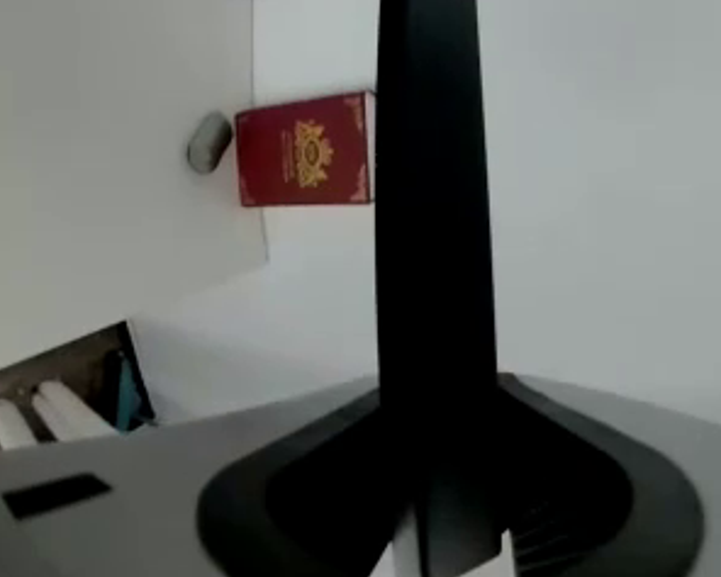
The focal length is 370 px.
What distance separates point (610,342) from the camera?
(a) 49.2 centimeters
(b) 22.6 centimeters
a

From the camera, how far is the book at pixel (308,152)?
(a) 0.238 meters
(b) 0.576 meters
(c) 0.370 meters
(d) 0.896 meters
b

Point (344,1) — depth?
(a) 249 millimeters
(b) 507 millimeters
b

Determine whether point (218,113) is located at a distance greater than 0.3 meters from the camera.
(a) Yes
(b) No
a

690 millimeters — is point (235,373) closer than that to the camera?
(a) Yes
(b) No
b

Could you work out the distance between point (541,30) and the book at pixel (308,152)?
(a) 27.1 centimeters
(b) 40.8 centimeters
b

